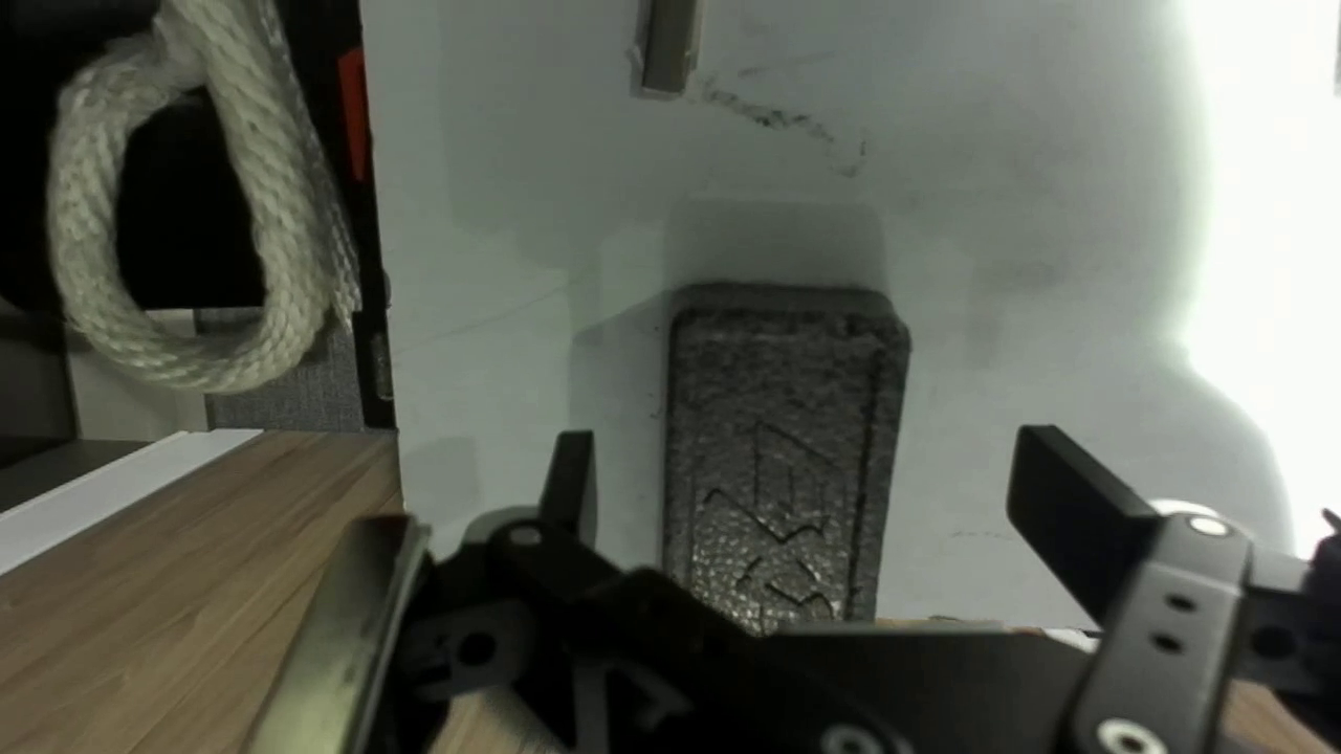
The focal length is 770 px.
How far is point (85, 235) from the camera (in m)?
0.246
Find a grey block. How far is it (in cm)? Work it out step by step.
Pixel: (789, 354)
Opposite edges: (666, 454), (893, 466)
Size in the image = √((893 - 666)² + (466 - 454)²) = 227 px
True size ≈ 4.9 cm
Depth = focal length × true size / size in the image = 770 × 4.9 / 227 = 16.6 cm
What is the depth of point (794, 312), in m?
0.158
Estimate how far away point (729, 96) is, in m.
0.175
